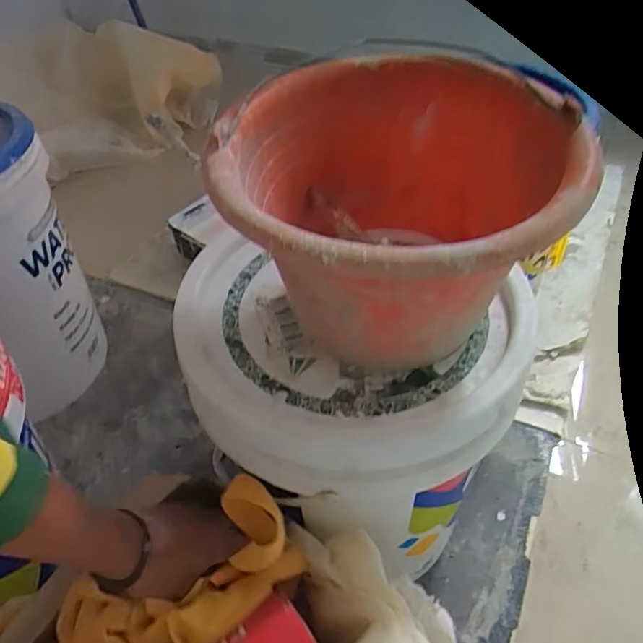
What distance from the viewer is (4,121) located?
72.2cm

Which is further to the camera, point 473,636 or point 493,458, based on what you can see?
point 493,458

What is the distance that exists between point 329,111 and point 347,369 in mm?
211

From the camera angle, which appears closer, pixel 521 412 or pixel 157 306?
pixel 521 412

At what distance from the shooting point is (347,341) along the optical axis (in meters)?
0.423

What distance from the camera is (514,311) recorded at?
1.492ft

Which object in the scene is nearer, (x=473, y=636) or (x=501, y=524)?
(x=473, y=636)

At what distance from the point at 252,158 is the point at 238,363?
6.32 inches

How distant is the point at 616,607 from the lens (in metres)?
0.626

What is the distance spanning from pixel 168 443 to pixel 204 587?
0.379 m

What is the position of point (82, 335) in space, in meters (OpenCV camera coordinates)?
(-0.362, 0.021, 0.840)

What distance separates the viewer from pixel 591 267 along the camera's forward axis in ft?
3.418

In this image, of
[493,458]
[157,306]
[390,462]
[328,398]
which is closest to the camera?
[390,462]

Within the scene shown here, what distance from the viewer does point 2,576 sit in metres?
0.487

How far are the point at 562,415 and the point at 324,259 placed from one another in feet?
2.099

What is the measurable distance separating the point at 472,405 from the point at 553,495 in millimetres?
428

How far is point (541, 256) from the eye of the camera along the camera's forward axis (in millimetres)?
704

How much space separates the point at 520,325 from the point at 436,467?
5.24 inches

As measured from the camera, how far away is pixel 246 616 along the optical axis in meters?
0.403

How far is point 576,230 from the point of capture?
1112mm

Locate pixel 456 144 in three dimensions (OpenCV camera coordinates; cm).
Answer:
(11.6, -15.2, 47.7)

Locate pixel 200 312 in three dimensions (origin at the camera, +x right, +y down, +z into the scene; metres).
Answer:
(-0.106, -0.008, 0.486)

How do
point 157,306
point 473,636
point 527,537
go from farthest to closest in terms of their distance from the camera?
point 157,306, point 527,537, point 473,636
